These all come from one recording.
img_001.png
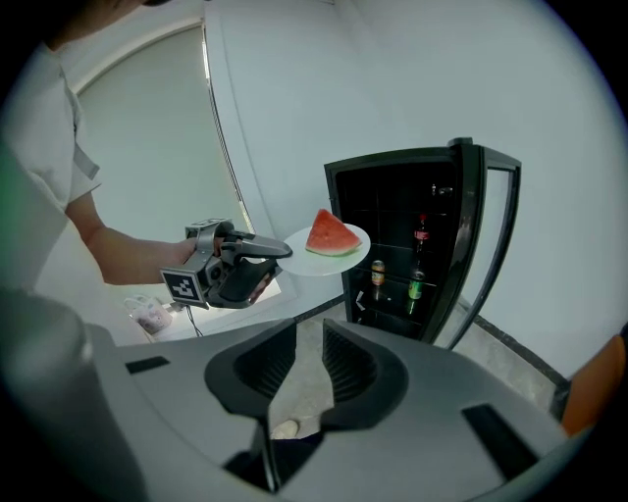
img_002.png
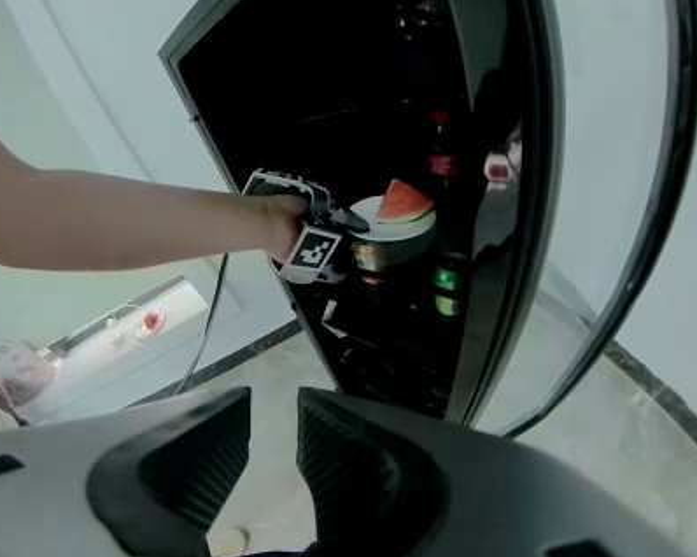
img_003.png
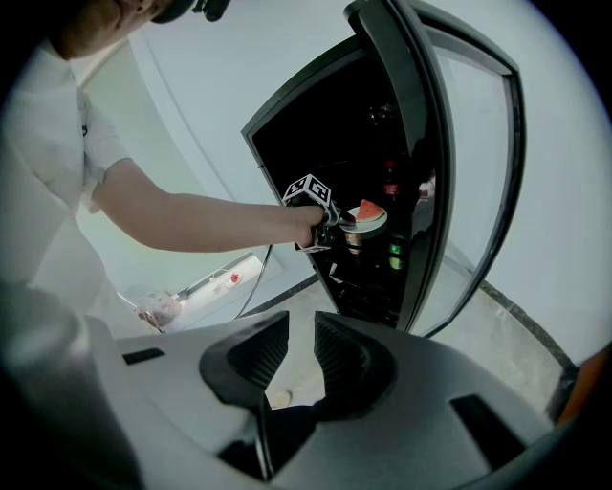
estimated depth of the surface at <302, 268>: 1.058 metres
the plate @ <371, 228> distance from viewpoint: 0.395 metres
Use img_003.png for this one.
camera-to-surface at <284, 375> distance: 0.707 metres
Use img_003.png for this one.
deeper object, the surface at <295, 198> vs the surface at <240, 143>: The surface at <240, 143>
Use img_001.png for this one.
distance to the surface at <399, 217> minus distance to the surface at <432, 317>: 0.227 metres
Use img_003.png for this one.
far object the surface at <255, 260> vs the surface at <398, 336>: The surface at <255, 260>
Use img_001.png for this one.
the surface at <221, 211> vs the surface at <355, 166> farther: The surface at <221, 211>
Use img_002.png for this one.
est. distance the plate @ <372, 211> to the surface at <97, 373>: 1.192 metres
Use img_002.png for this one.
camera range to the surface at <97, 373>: 0.738 metres
